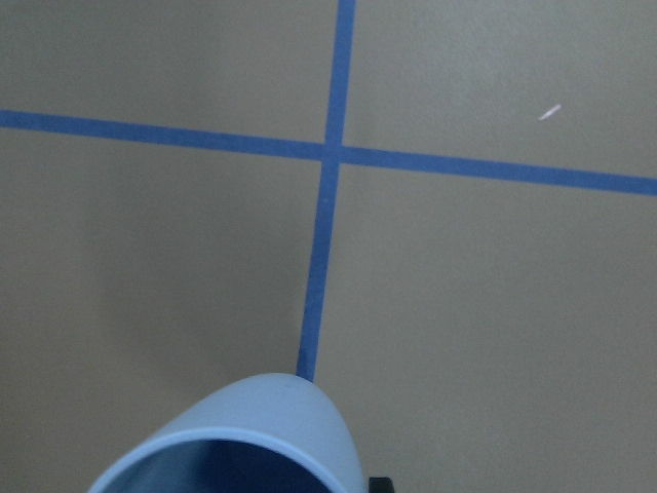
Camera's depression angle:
89°
